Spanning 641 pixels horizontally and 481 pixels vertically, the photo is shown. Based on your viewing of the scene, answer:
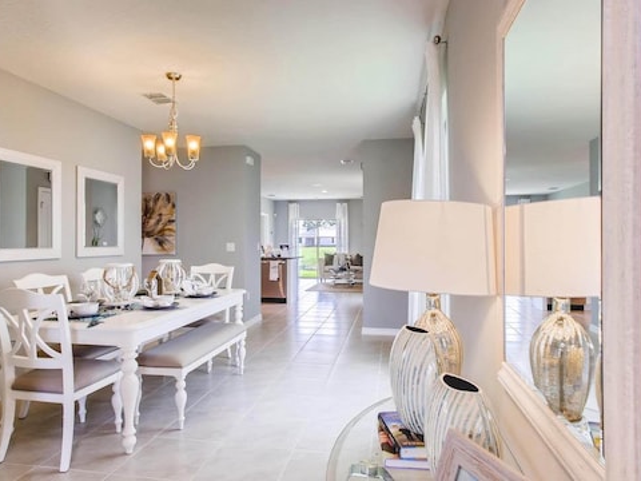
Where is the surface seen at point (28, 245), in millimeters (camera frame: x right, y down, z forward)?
(-2362, 38, 3604)

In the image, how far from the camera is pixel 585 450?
27.5 inches

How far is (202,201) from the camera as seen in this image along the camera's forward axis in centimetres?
613

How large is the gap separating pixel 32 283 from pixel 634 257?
3513 millimetres

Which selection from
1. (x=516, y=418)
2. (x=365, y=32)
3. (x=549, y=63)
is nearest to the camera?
(x=549, y=63)

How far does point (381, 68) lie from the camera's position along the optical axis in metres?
3.42

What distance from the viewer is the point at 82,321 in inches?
102

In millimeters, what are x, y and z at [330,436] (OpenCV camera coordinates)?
(58, 1184, 2753)

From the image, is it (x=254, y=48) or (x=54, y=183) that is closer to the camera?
(x=254, y=48)

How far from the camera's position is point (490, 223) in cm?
126

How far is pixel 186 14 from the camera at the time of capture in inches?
101

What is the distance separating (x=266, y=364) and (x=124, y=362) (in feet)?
6.50

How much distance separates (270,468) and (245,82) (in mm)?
2812

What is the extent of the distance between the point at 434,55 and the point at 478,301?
160 cm

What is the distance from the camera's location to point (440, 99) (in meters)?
2.70

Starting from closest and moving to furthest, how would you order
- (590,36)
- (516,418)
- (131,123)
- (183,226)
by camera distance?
(590,36), (516,418), (131,123), (183,226)

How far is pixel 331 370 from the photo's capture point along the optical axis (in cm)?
412

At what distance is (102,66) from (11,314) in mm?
1853

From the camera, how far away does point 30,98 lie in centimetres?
360

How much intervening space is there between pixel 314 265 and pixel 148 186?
9288 mm

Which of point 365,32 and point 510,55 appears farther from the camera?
point 365,32

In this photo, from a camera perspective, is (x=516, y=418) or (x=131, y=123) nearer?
(x=516, y=418)

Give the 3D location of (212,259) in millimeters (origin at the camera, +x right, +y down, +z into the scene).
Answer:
(-1457, 262, 6099)
